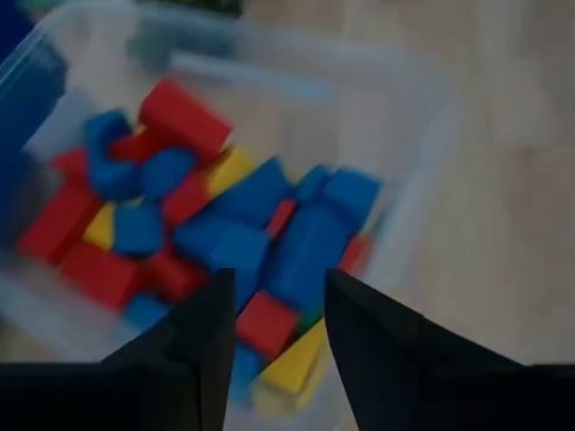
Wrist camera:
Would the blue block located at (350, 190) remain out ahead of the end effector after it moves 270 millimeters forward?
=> Nope
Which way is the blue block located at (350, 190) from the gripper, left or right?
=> Right
